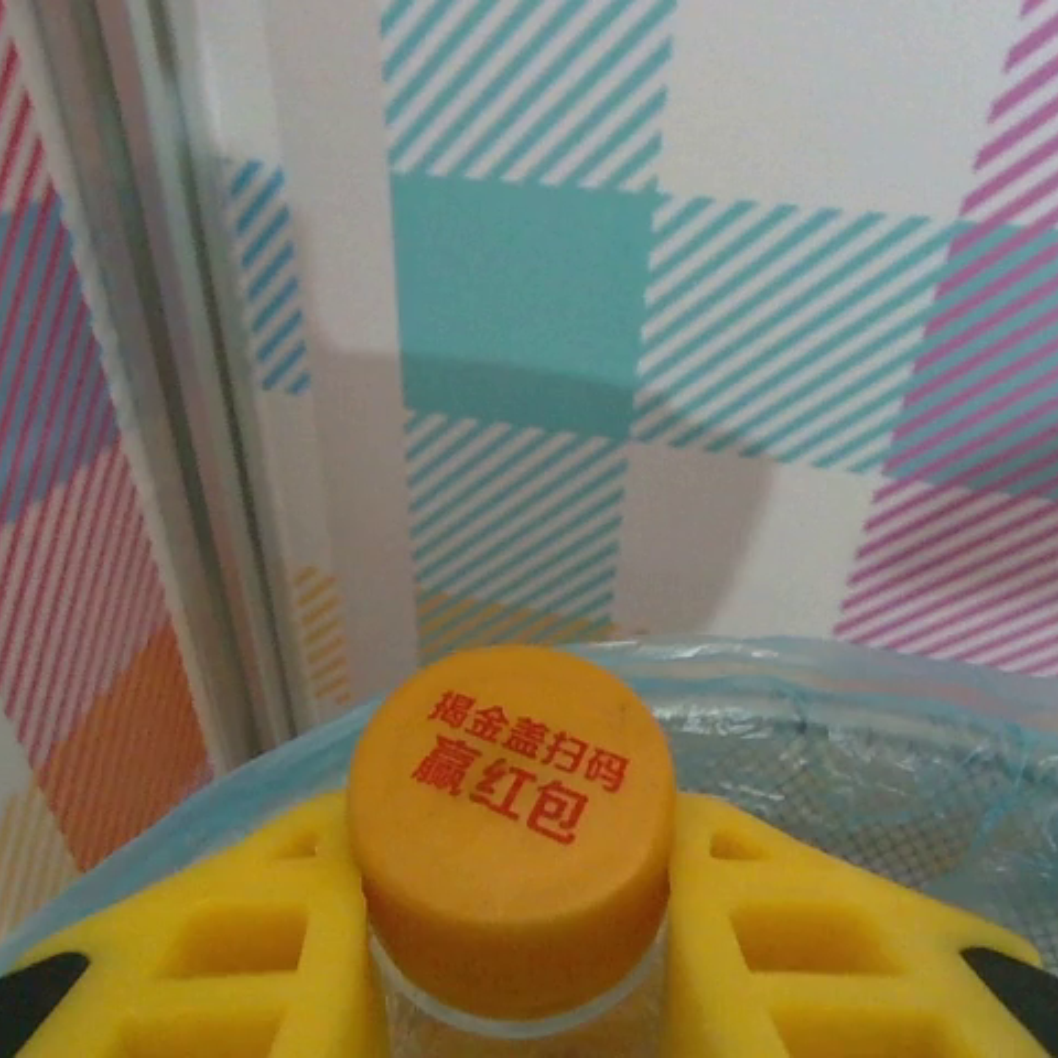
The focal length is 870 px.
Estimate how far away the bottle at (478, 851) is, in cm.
7.2
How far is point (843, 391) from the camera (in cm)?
28.5
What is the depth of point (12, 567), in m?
0.277
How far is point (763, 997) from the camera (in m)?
0.057
